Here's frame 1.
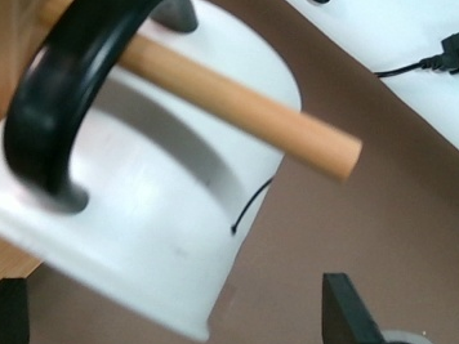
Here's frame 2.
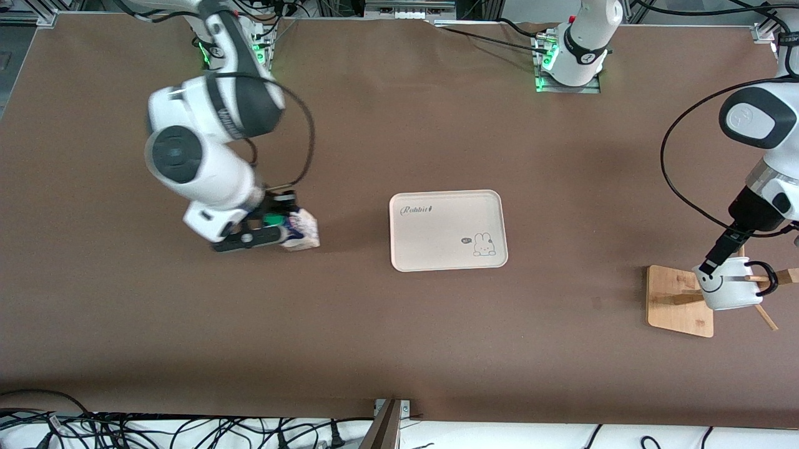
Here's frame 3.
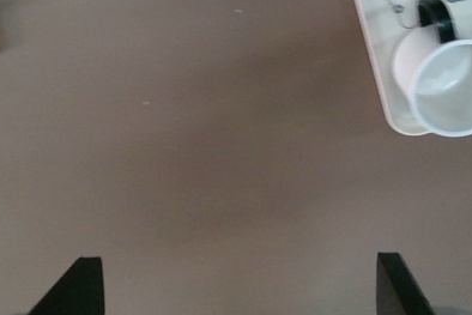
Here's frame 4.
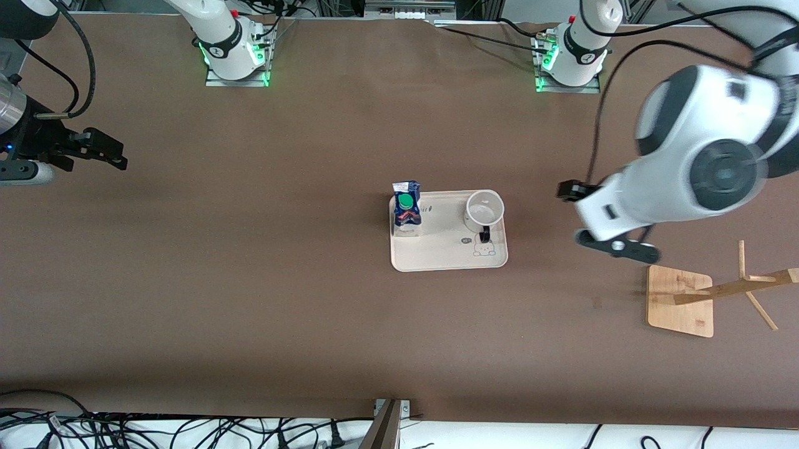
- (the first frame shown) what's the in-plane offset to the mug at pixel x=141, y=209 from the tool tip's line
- 0.7 centimeters to the left, 3.7 centimeters up.
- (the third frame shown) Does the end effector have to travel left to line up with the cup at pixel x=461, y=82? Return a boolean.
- False
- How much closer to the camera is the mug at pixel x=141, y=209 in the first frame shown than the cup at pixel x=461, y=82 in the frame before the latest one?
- 37.3 centimeters.
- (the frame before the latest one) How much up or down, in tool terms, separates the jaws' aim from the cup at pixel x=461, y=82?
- 4.1 centimeters up.
